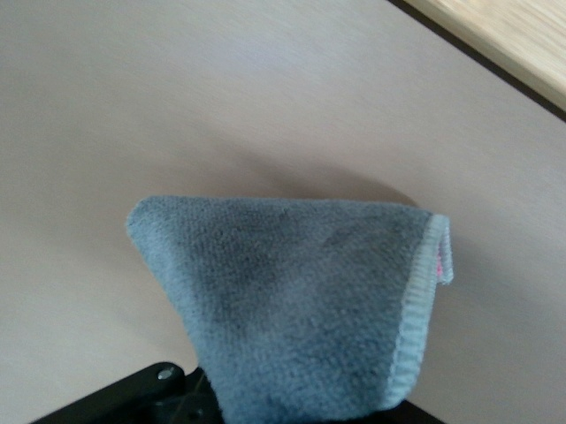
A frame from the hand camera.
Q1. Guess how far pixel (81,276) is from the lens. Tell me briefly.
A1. Depth: 19.3 centimetres.

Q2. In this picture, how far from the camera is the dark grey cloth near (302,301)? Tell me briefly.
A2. About 11.2 centimetres from the camera.

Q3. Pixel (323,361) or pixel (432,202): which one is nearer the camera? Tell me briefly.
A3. Looks like pixel (323,361).

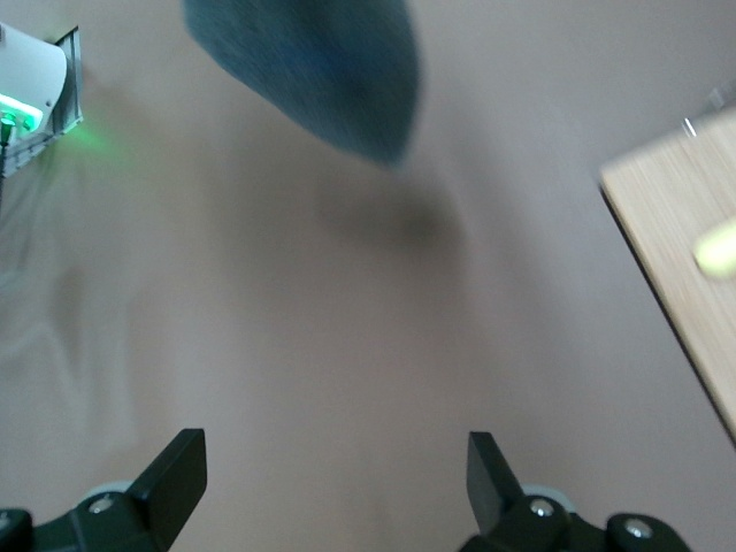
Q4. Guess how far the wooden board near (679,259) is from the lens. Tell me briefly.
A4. Depth: 29.7 centimetres.

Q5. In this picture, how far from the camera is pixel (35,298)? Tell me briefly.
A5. About 61.5 centimetres from the camera.

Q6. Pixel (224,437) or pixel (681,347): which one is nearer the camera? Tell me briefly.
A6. Looks like pixel (681,347).

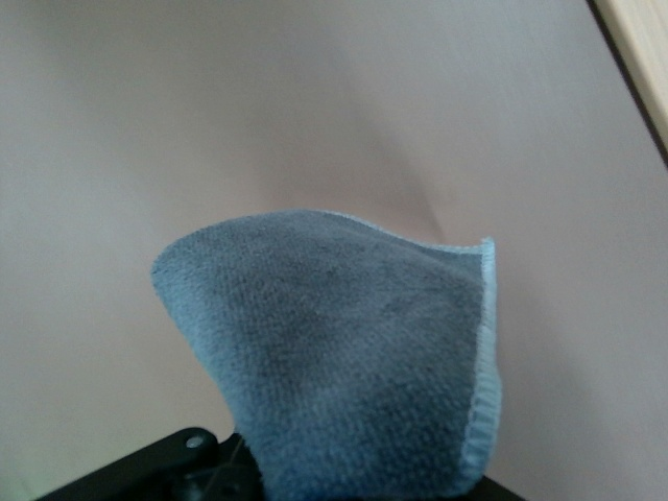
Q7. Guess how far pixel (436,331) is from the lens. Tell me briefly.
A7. Depth: 13.2 centimetres.

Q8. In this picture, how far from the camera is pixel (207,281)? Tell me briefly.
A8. About 14.5 centimetres from the camera.

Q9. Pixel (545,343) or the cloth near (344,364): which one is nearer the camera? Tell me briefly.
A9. Looks like the cloth near (344,364).

